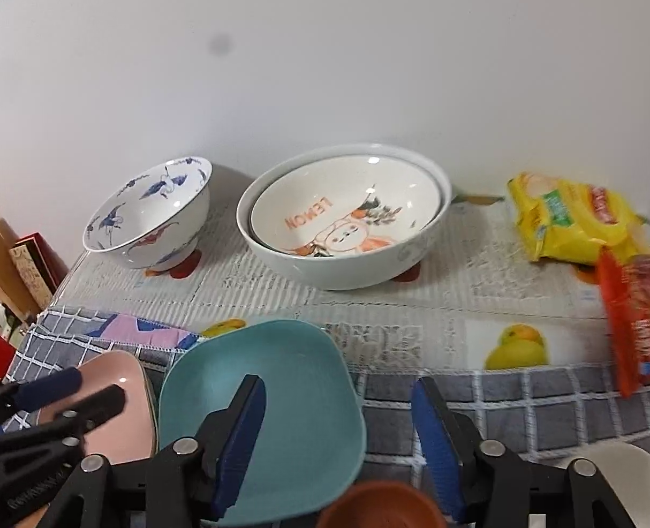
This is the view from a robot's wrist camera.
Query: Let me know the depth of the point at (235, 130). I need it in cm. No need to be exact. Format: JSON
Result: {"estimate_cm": 38}
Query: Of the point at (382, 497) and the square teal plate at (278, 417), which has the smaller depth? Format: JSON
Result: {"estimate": "point at (382, 497)"}
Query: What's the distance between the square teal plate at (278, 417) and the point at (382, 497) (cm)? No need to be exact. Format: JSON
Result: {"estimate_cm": 10}
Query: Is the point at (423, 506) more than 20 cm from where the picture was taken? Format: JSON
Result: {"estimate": false}
